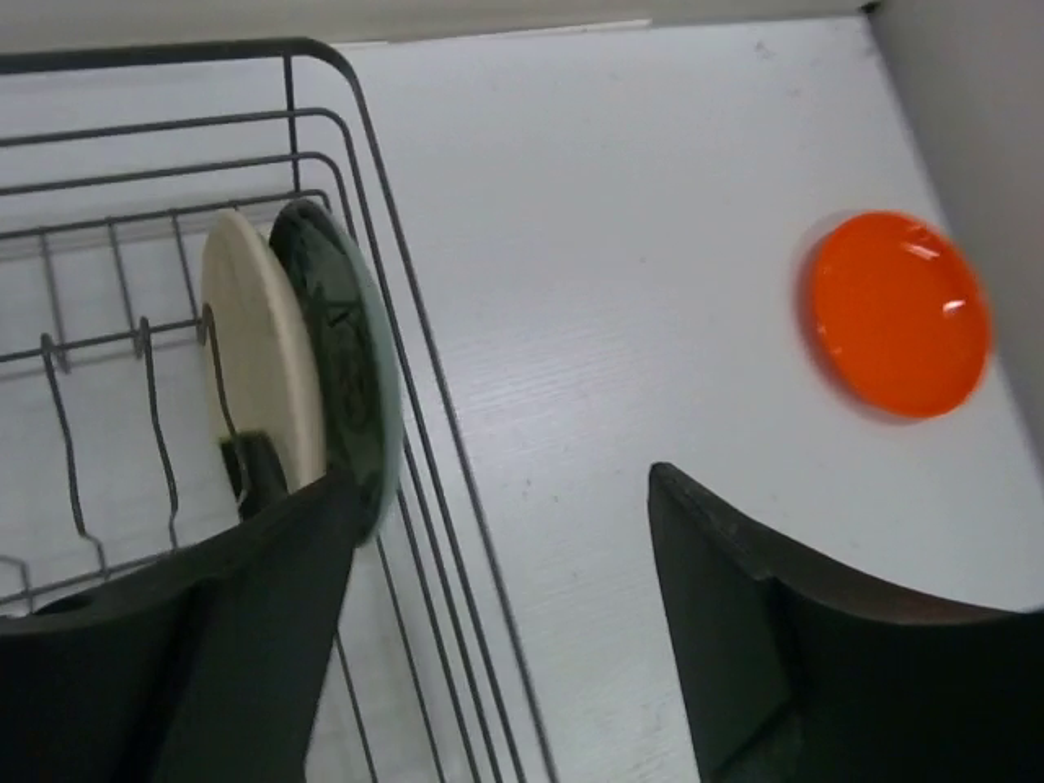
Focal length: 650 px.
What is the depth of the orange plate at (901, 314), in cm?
45.9
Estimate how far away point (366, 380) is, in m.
0.22
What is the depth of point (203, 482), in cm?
32.4
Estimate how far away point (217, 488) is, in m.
0.33
